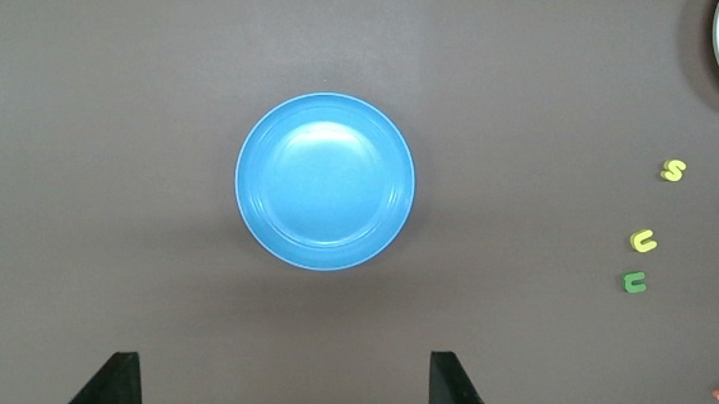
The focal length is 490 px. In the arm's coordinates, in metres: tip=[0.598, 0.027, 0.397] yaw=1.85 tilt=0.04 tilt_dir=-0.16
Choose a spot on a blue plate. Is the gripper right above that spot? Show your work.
Blue plate: at (323, 171)
Spot straight below the gripper: (315, 186)
Gap right in the picture ≈ 0.009 m
Gap up in the picture ≈ 0.017 m
Picture right, in the arm's axes = (cos(yaw), sin(yaw)) = (cos(1.85), sin(1.85)) = (-0.276, 0.961)
Picture up, in the arm's axes = (-sin(yaw), cos(yaw)) = (-0.961, -0.276)
Move = gap right * picture right + gap up * picture up = 0.009 * (-0.276, 0.961) + 0.017 * (-0.961, -0.276) = (-0.019, 0.004) m
Target = tip + move = (0.598, 0.027) + (-0.019, 0.004) = (0.579, 0.031) m
Distance to move = sqrt((-0.019)^2 + 0.004^2) = 0.019 m
Lined up (within 0.02 m)? 0.019 < 0.02, so yes
